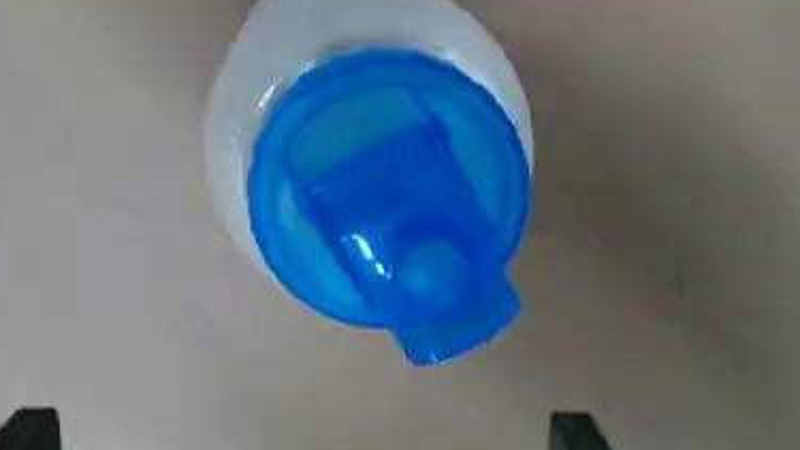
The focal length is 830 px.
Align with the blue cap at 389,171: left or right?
Aligning the TCP with the blue cap at 389,171 requires a shift to the right.
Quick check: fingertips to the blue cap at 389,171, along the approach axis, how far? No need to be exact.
Along the gripper's pointing direction, the blue cap at 389,171 lies ahead of the fingertips by 2 cm.
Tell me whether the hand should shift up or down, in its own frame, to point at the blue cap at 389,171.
In gripper coordinates, the vertical direction toward the blue cap at 389,171 is up.
